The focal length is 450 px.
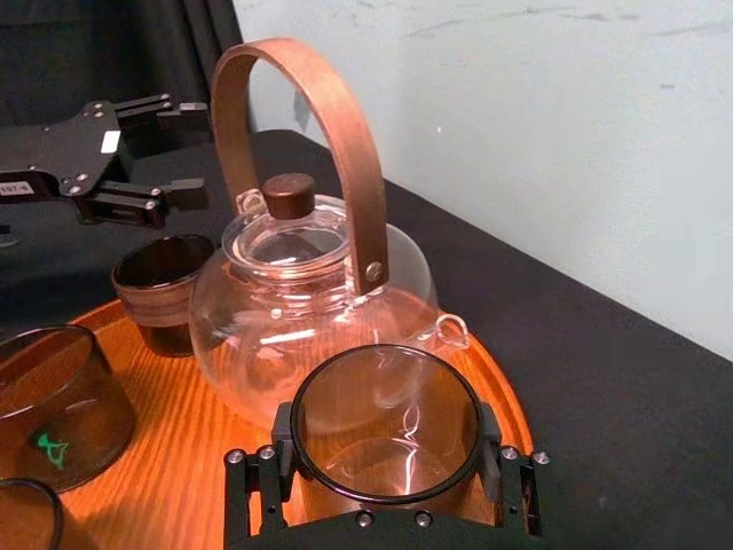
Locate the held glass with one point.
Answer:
(384, 425)

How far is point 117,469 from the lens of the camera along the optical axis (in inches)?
9.69

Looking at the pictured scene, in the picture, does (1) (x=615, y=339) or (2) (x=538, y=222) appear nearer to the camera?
(1) (x=615, y=339)

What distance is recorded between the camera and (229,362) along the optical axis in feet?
0.765

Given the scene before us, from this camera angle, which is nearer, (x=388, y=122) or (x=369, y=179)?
(x=369, y=179)

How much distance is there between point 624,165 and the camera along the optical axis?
0.310 m

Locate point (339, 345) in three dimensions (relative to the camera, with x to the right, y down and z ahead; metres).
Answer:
(-0.014, 0.031, 0.220)

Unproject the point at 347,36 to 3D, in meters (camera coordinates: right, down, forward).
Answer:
(-0.026, -0.302, 0.550)

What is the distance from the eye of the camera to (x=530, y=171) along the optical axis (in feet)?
1.251

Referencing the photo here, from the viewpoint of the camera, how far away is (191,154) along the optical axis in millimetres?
741

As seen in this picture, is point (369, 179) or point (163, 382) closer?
point (369, 179)

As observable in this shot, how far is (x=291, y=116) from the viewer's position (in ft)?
2.644

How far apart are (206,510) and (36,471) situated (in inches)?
3.46

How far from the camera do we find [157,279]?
33.1 centimetres

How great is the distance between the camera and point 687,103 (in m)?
0.265

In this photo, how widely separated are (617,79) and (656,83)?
25mm

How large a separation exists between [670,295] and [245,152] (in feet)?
0.988

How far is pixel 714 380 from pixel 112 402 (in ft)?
1.156
